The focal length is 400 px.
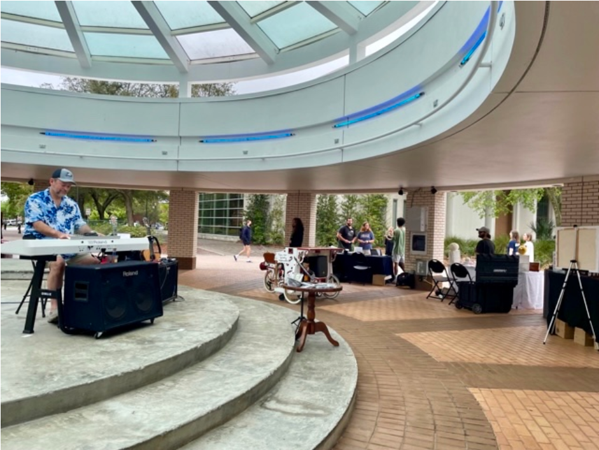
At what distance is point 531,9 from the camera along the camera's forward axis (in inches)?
91.1

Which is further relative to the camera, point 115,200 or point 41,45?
point 41,45

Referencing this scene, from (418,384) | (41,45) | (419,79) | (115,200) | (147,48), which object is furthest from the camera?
(147,48)

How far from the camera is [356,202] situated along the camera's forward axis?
23.0 metres

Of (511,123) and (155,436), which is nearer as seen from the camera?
(155,436)

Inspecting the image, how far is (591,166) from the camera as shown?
7004mm

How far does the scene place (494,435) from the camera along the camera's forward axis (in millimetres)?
3170

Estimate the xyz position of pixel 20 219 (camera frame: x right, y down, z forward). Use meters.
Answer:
(-0.78, -0.02, 1.13)

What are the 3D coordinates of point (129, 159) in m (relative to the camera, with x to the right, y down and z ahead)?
(-4.18, -1.61, 9.96)

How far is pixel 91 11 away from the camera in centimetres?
551

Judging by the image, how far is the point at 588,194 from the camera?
8.23m

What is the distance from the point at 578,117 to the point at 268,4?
3556mm

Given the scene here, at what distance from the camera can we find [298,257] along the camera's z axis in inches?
329

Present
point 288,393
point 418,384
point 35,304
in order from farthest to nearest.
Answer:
1. point 418,384
2. point 288,393
3. point 35,304

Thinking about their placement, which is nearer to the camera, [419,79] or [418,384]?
[418,384]

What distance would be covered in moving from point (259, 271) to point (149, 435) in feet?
37.8

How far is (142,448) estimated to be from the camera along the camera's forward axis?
2.23 metres

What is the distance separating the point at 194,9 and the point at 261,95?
2.56 m

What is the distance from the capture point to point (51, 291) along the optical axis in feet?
10.7

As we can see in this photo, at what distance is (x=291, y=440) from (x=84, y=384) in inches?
54.3

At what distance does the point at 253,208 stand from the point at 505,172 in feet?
61.2

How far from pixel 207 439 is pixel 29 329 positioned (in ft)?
5.25

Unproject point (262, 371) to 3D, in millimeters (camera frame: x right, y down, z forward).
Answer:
(-317, 1253, 3473)
